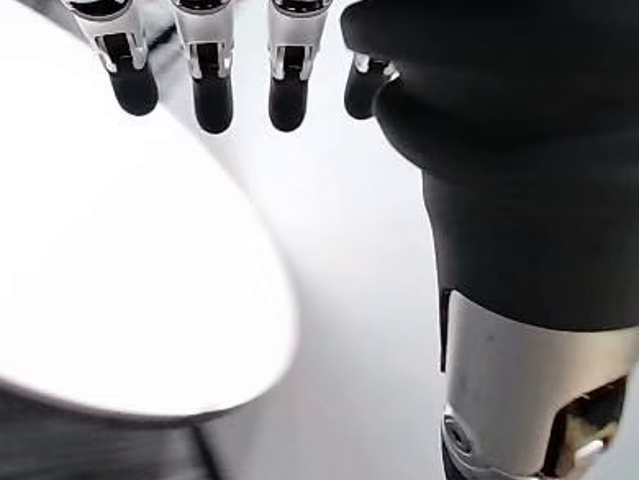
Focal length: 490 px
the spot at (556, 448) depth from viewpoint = 99 mm
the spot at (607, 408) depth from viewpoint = 96 mm
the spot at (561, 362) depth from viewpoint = 87 mm
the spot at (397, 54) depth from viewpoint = 68 mm
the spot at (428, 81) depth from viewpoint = 68 mm
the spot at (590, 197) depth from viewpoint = 67 mm
